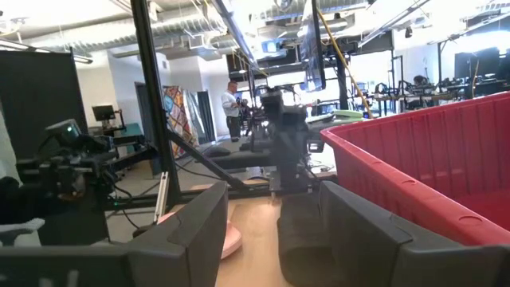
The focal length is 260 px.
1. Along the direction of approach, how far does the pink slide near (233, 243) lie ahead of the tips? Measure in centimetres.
31.1 cm
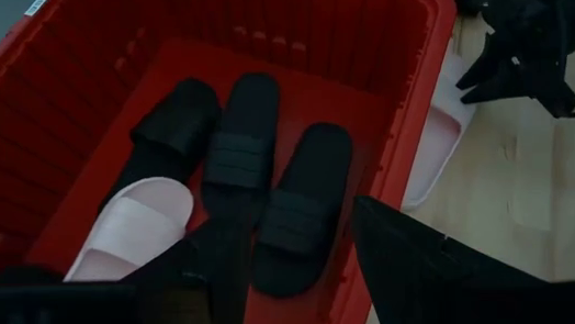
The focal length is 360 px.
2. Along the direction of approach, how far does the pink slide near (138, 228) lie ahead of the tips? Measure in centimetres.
23.8 cm
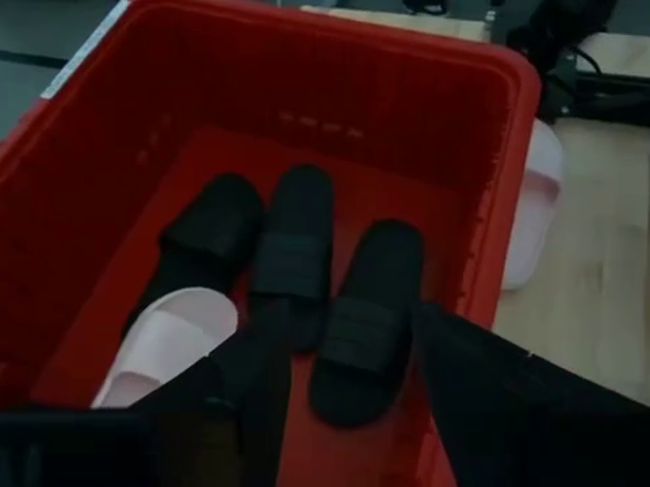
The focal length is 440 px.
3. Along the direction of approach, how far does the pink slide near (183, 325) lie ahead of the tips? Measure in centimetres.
29.3 cm
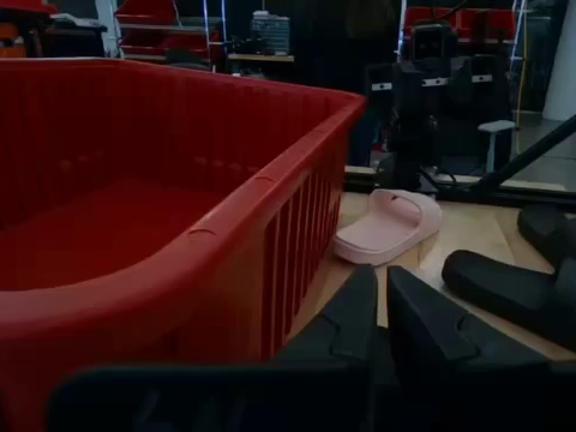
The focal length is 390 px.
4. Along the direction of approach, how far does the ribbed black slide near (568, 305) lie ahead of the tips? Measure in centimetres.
22.7 cm
